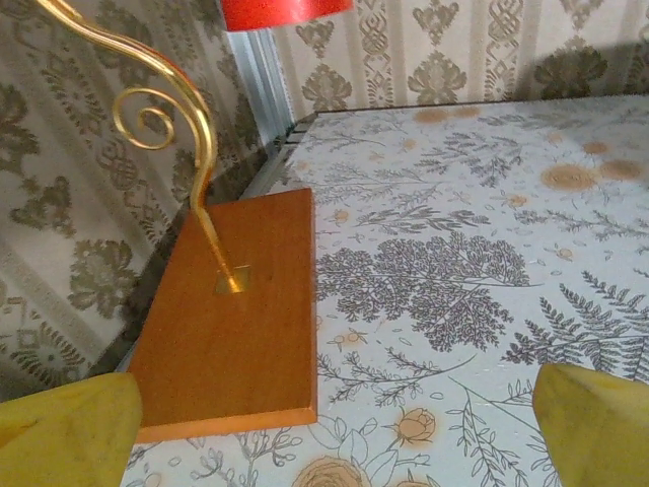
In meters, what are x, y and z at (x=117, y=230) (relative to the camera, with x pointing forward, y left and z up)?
(0.338, 0.181, 0.011)

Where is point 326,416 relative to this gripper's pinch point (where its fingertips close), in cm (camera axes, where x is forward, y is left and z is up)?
(12.6, 0.3, -6.2)

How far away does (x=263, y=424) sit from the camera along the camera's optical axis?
0.218m

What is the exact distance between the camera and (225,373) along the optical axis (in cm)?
23.6

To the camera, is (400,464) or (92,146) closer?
(400,464)

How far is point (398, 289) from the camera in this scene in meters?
0.278

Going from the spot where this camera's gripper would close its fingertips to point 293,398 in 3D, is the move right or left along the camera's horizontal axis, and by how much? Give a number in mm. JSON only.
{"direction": "left", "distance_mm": 21}

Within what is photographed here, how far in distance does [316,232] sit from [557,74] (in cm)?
33.1

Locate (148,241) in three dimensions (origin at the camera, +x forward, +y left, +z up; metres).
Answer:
(0.371, 0.169, 0.002)

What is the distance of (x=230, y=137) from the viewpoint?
48.7 cm

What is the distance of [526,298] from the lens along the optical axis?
0.251m

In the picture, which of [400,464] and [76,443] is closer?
[76,443]

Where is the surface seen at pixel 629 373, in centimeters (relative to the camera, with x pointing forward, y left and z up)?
(20.5, -15.8, -6.8)

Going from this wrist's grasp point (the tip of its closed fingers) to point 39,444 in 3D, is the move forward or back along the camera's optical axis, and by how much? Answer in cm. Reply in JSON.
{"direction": "back", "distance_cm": 2.9}

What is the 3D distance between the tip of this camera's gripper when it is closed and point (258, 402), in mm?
142

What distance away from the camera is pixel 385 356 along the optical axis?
9.47 inches

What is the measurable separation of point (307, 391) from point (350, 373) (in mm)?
31

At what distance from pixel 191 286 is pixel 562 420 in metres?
0.262

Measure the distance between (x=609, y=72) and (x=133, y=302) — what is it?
1.760 ft

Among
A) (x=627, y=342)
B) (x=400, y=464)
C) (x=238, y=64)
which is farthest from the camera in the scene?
(x=238, y=64)

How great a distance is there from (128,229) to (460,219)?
287 mm

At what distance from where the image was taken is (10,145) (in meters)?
0.257

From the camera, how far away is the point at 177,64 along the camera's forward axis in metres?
0.398

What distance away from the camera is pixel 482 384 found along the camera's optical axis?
0.217 meters

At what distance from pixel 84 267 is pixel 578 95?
52.7cm

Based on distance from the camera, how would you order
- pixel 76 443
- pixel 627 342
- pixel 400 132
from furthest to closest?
1. pixel 400 132
2. pixel 627 342
3. pixel 76 443

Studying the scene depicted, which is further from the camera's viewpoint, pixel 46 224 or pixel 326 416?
pixel 46 224
